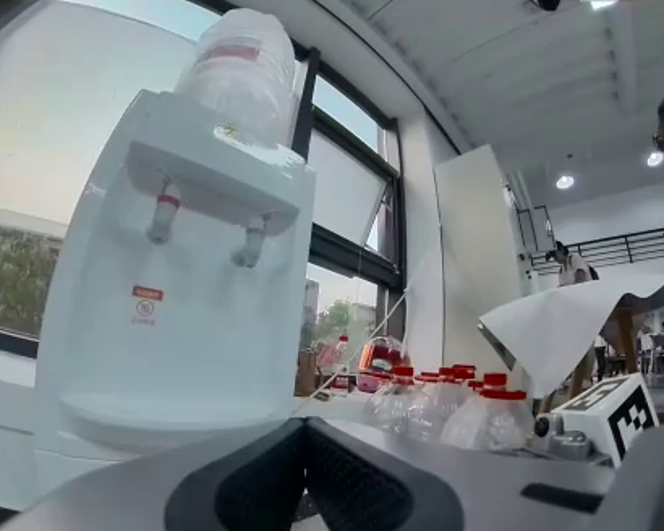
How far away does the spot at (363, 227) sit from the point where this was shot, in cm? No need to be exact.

About 159 cm from the camera.

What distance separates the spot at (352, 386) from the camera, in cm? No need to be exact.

Roughly 98 cm.

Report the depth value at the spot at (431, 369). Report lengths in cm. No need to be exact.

That's 126 cm.

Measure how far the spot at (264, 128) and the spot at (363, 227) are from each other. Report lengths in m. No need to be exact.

1.21 m

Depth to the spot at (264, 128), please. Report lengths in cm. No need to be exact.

The depth is 42 cm.

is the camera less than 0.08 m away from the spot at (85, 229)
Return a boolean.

false

